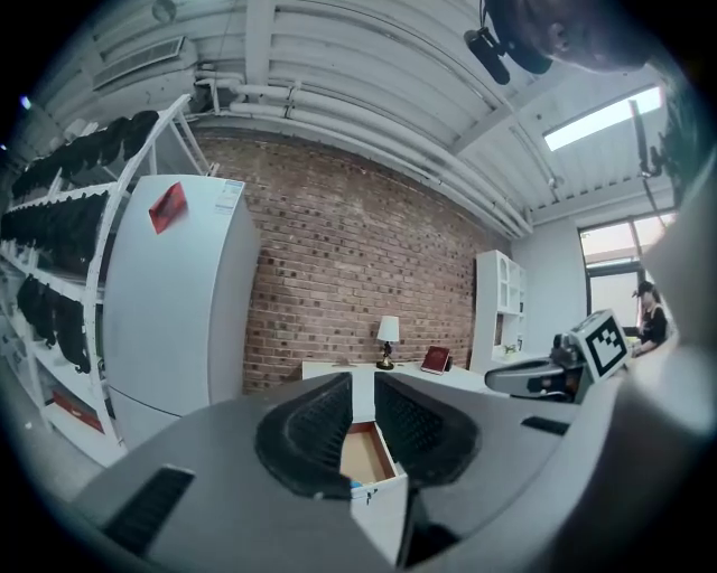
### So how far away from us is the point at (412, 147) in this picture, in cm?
Approx. 124.4 cm

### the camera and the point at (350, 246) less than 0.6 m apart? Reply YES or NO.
NO

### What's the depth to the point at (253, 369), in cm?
Approx. 92.9 cm

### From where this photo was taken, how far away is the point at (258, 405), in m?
Approx. 0.056 m

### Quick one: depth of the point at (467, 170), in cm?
Approx. 126.9 cm

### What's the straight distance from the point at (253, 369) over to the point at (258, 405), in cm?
Approx. 119.9 cm

